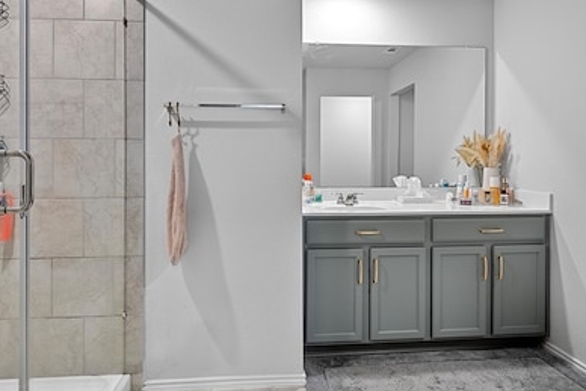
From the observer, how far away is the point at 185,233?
7.40ft

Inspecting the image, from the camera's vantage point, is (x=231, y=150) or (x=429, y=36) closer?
(x=231, y=150)

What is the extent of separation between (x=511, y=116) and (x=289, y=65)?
5.54ft

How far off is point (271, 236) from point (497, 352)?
1602 millimetres

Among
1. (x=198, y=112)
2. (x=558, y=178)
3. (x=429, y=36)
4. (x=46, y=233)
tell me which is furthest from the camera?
(x=429, y=36)

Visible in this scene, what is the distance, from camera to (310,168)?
308 centimetres

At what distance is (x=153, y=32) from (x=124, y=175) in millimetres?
750

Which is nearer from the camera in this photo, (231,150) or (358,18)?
(231,150)

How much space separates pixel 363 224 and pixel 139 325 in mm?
1319

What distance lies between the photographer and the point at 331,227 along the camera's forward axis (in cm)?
262

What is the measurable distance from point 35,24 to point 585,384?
9.77 ft

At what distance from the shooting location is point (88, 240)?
6.04 ft

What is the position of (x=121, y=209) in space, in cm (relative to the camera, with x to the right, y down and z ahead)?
(-82, 6, 214)

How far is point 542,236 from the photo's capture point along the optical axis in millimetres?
2819

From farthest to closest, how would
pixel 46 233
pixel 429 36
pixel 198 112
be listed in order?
1. pixel 429 36
2. pixel 198 112
3. pixel 46 233

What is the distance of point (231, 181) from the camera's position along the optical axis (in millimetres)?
2340

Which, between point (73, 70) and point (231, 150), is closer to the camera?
point (73, 70)

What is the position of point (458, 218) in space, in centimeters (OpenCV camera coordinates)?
(98, 13, 274)

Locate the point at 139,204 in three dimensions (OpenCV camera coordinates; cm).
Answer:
(-78, 4, 227)

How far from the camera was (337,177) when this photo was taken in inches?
124

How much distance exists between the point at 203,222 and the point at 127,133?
58 cm

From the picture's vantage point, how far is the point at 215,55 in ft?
7.47

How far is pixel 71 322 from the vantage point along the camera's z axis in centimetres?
178
